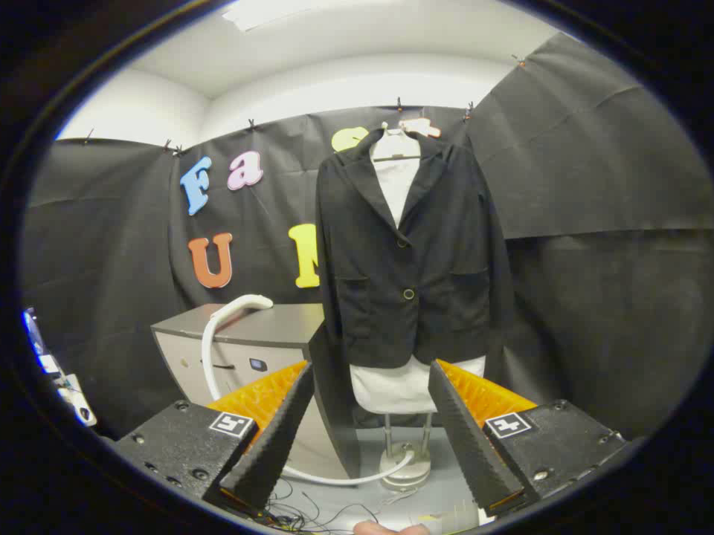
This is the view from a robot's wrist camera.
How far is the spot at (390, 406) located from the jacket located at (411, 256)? ~44.6 centimeters
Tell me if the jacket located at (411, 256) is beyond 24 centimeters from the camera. yes
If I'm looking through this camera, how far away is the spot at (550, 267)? ~57.2 centimeters
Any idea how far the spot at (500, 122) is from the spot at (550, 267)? ~68.5 centimeters
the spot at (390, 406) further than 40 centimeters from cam yes
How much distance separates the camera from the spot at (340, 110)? ~100.1 centimeters
